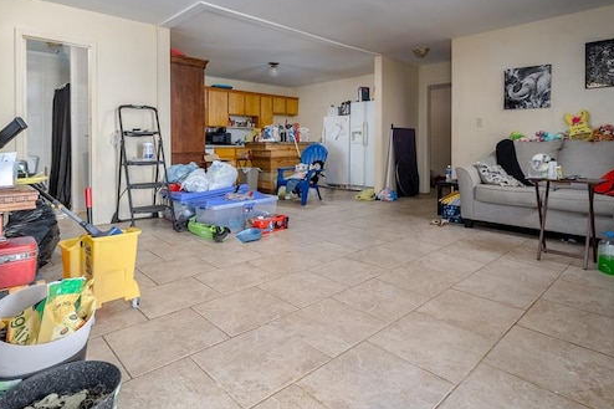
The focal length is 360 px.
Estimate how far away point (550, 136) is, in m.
4.223
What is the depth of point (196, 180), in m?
3.865
